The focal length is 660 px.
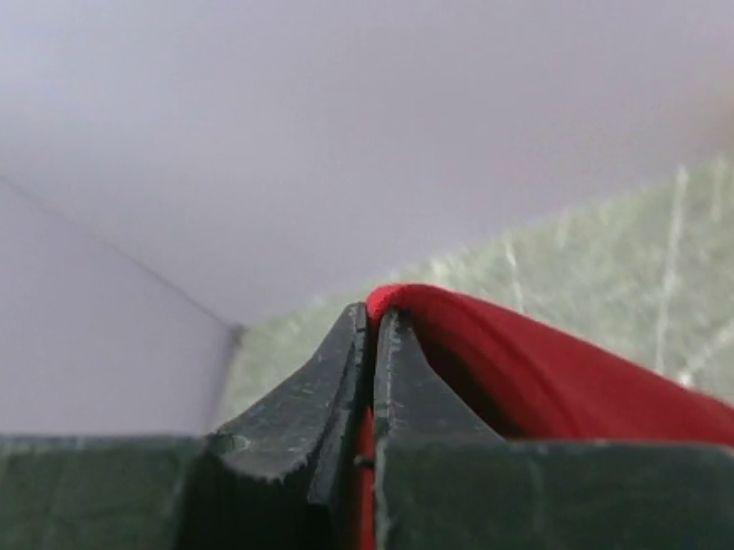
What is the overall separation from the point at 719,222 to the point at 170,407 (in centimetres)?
86.2

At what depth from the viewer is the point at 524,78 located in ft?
2.31

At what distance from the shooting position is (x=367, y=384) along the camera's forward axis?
0.11 metres

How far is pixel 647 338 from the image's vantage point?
684 millimetres

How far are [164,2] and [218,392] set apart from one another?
0.70 metres

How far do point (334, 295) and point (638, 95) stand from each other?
0.57m

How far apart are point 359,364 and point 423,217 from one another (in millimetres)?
818

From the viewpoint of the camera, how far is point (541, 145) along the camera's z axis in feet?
2.55

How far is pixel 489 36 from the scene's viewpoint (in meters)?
0.67

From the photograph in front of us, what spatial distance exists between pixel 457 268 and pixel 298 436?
0.86 metres

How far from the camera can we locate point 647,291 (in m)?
0.71

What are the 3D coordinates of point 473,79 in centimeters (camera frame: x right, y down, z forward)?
(11.8, -21.5, 71.4)

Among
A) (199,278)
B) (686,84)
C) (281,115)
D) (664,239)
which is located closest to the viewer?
(686,84)

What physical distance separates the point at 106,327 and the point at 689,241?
2.788 feet

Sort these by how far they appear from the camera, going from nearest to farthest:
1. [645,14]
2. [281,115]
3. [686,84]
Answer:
[645,14] → [686,84] → [281,115]

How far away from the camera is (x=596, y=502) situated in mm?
32

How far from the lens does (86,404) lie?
1.00 meters

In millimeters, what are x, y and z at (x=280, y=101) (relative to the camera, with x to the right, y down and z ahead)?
(-102, -206, 782)

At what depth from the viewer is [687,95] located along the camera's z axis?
68.9cm

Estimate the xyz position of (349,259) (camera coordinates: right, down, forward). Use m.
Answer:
(-0.026, -0.024, 1.022)

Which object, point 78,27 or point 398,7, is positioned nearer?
point 398,7

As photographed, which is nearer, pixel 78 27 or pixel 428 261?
pixel 78 27
